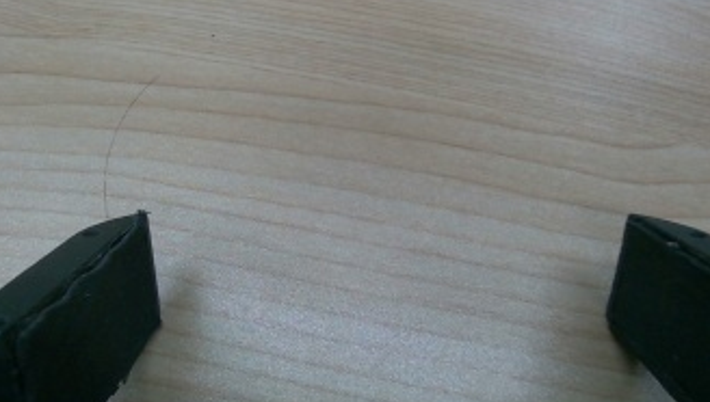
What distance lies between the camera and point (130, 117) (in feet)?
0.38

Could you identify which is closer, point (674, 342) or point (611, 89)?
point (674, 342)

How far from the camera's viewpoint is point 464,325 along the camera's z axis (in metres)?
0.09

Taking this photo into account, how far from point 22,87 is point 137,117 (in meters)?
0.03

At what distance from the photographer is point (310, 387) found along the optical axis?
0.09 meters

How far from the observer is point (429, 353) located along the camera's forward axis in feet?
0.30

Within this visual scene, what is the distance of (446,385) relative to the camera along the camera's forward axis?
0.290 ft

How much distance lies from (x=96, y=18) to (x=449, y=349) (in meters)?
0.13

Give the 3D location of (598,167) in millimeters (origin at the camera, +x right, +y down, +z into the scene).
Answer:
(57, -8, 112)

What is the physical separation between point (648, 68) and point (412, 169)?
0.07 metres

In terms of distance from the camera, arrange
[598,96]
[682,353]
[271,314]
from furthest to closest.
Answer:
[598,96], [271,314], [682,353]

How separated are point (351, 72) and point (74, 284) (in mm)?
85

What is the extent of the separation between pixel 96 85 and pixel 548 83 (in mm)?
118

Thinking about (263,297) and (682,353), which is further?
(263,297)

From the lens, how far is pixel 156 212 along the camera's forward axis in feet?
0.34

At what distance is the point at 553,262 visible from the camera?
0.330 feet

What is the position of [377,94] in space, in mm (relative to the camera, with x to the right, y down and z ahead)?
(6, -27, 120)

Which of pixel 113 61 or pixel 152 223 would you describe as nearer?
pixel 152 223

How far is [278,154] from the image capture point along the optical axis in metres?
0.11

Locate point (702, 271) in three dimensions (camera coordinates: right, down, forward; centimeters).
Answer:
(4.7, 1.0, 6.5)

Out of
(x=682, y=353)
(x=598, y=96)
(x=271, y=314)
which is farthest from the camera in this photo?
(x=598, y=96)

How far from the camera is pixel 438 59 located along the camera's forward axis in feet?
0.41

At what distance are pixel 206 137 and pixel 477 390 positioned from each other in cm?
8.2
